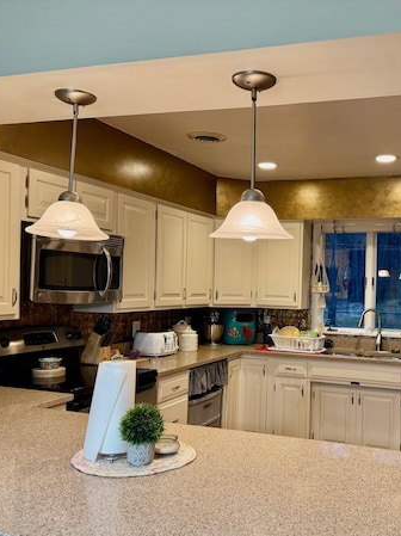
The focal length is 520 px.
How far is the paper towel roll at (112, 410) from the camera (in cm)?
154.5
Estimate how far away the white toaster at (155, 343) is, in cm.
377.0
